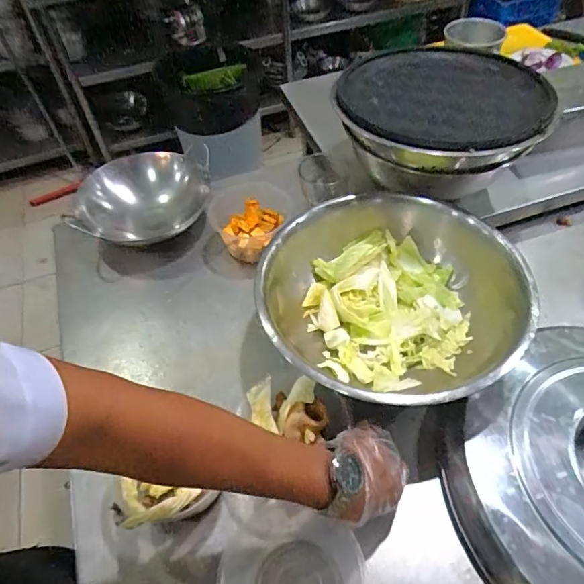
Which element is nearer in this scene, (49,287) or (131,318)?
(131,318)

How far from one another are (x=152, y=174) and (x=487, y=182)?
649 millimetres

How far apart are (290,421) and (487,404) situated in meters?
0.255

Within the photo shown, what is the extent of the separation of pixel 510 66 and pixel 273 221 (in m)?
0.494

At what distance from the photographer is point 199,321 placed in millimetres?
773

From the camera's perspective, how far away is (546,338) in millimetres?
659

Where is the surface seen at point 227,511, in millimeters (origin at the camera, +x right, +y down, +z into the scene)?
(-82, 278, 578)

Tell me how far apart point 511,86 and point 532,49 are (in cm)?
37.0

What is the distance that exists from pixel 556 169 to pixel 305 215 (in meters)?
0.511

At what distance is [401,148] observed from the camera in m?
0.684

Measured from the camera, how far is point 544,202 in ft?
2.780

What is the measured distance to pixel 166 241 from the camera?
2.760 ft

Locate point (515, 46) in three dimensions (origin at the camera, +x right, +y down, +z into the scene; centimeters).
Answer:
(50.0, -54.8, 102.1)

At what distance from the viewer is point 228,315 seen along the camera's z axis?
763mm

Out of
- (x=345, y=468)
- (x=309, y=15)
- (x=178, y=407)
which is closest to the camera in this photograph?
(x=178, y=407)

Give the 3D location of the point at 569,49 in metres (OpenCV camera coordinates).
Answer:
(0.638, -0.557, 1.051)

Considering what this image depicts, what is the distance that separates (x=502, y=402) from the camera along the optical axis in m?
0.593

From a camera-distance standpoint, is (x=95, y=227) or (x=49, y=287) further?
(x=49, y=287)

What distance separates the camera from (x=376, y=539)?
1.788 feet

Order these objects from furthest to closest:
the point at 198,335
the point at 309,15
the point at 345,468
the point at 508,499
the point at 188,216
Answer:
the point at 309,15, the point at 188,216, the point at 198,335, the point at 508,499, the point at 345,468

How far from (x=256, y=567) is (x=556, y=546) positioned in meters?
0.330

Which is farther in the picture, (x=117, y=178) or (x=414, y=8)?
(x=414, y=8)

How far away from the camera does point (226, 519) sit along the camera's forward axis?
571 mm
